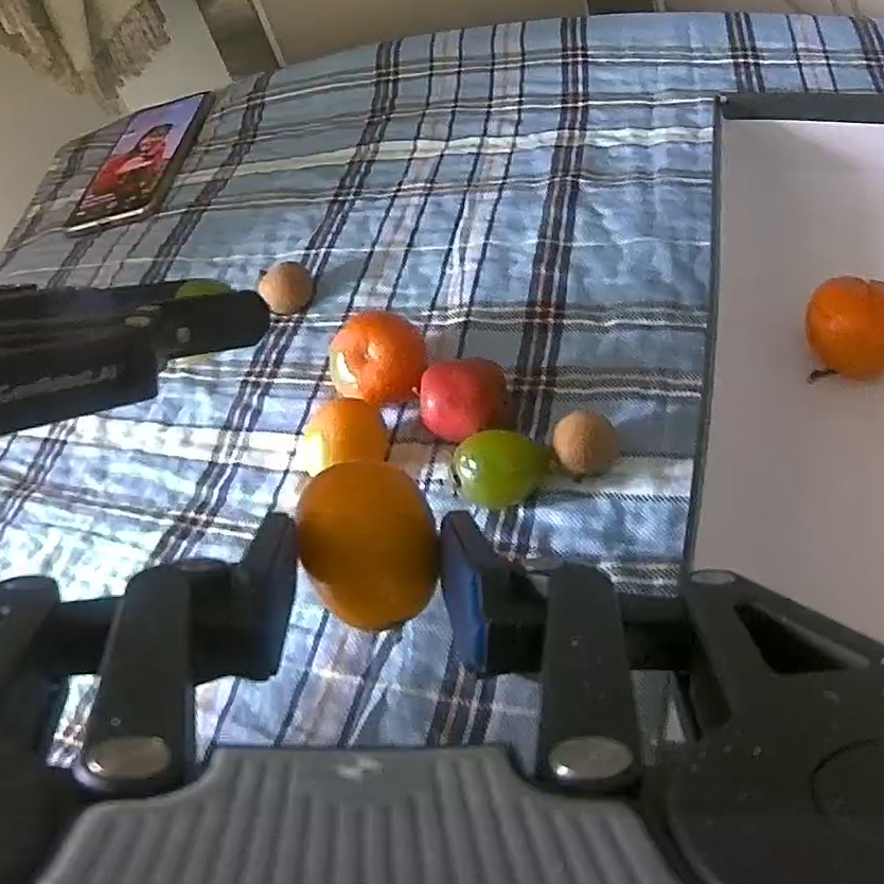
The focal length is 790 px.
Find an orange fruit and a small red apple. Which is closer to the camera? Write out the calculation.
Orange fruit: pixel (364, 522), depth ≈ 12.7 cm
Small red apple: pixel (464, 398), depth ≈ 27.5 cm
Compare the depths: 12.7 < 27.5
Answer: orange fruit
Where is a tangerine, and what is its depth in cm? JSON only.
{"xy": [853, 321], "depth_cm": 23.0}
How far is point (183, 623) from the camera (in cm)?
7.8
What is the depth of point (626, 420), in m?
0.27
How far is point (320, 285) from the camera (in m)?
0.39
